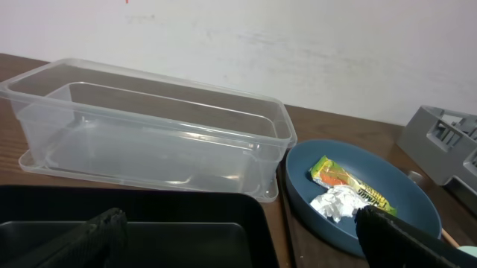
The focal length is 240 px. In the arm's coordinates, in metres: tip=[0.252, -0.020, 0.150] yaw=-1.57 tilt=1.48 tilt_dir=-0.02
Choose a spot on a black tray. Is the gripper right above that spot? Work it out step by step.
Black tray: pixel (194, 229)
Where the gripper would land: below the image
Gap right in the image ≈ -0.013 m
Gap up in the image ≈ 0.109 m
Image right, in the arm's axes = (cos(yaw), sin(yaw)) = (cos(-1.57), sin(-1.57)) = (0.001, -1.000)
Image up, in the arm's axes = (-sin(yaw), cos(yaw)) = (1.000, 0.001)
Move = gap right · image right + gap up · image up = -0.013 · (0.001, -1.000) + 0.109 · (1.000, 0.001) = (0.109, 0.013) m
Goal = tip + move = (0.252, -0.020) + (0.109, 0.013) = (0.361, -0.007) m
Distance to move = √(0.109² + 0.013²) = 0.110 m
Lined up (within 0.02 m)? 0.110 ≥ 0.02, so no
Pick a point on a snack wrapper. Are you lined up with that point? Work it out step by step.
Snack wrapper: pixel (330, 175)
Where the gripper would land: below the image
Gap right in the image ≈ 0.174 m
Gap up in the image ≈ 0.218 m
Image right, in the arm's axes = (cos(yaw), sin(yaw)) = (cos(-1.57), sin(-1.57)) = (0.001, -1.000)
Image up, in the arm's axes = (-sin(yaw), cos(yaw)) = (1.000, 0.001)
Move = gap right · image right + gap up · image up = 0.174 · (0.001, -1.000) + 0.218 · (1.000, 0.001) = (0.218, -0.174) m
Goal = tip + move = (0.252, -0.020) + (0.218, -0.174) = (0.470, -0.194) m
Distance to move = √(0.218² + (-0.174)²) = 0.279 m
Lined up (within 0.02 m)? 0.279 ≥ 0.02, so no
